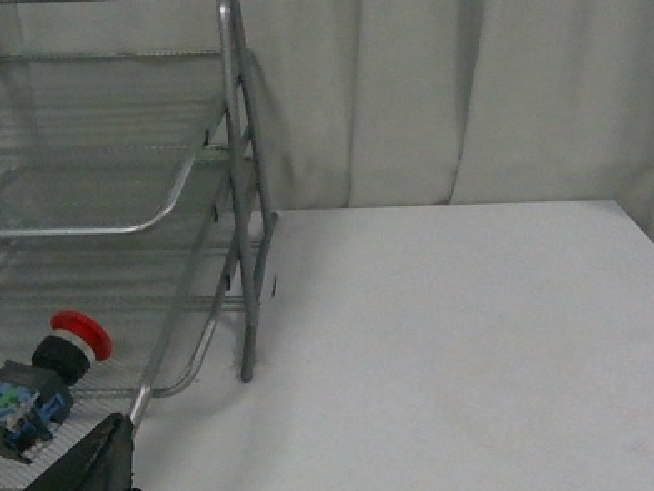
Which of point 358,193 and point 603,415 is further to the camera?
point 358,193

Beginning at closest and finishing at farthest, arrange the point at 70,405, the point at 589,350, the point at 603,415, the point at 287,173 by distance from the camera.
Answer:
the point at 70,405 < the point at 603,415 < the point at 589,350 < the point at 287,173

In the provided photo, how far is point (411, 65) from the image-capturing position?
0.659 metres

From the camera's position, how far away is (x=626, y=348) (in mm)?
535

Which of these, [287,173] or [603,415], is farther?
[287,173]

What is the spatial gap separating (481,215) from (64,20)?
18.61 inches

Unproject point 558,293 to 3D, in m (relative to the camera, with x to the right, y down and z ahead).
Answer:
(0.211, 0.044, 0.605)

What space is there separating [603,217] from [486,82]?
8.12 inches

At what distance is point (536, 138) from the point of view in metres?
0.711

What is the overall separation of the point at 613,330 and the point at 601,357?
0.135ft

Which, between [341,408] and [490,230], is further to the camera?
[490,230]

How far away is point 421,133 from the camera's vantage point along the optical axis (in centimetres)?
69.8

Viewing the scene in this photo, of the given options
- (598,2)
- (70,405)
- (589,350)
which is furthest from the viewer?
(598,2)

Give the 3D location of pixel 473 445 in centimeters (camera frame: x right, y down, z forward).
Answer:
(10.0, 13.7, 44.9)

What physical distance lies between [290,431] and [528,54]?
43.5 centimetres

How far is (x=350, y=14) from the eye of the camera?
64.9 centimetres

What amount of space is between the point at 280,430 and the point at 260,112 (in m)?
0.350

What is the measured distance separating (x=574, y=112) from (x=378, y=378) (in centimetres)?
37.7

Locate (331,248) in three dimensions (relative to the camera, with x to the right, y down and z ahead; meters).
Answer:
(0.005, 0.004, 0.681)

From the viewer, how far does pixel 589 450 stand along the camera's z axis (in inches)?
17.38

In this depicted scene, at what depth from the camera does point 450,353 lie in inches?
21.07

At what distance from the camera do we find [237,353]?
541 millimetres

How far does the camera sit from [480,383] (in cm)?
50.3
